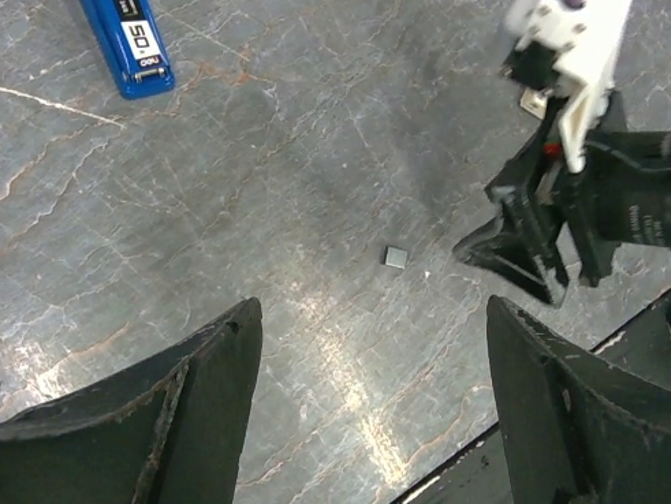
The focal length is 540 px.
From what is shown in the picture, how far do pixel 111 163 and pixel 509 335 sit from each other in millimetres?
271

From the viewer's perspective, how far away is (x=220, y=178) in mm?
340

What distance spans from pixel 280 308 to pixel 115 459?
10.90 inches

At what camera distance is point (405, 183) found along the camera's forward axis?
383mm

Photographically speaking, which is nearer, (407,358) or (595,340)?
(407,358)

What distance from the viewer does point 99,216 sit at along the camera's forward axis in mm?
316

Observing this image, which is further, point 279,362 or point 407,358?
point 407,358

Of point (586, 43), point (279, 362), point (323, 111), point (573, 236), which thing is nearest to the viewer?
point (586, 43)

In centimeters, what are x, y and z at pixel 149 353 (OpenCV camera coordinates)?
(-10.6, 5.8, 31.9)

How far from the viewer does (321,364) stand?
0.352 metres

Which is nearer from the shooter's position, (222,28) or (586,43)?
(586,43)

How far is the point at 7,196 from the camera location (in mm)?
301

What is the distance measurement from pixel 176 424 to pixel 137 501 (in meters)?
0.015

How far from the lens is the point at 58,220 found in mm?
308

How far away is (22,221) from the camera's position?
30.3 cm

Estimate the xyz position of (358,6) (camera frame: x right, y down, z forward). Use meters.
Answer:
(0.017, -0.178, 0.382)

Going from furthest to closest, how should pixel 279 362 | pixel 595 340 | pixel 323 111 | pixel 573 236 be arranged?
pixel 595 340, pixel 323 111, pixel 279 362, pixel 573 236

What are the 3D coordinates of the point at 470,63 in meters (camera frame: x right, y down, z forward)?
(0.107, -0.149, 0.412)

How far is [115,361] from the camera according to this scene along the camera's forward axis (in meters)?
0.313

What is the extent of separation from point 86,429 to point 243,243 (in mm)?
279

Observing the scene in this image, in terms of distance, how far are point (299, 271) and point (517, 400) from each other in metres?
0.247

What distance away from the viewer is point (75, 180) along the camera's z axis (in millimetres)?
313
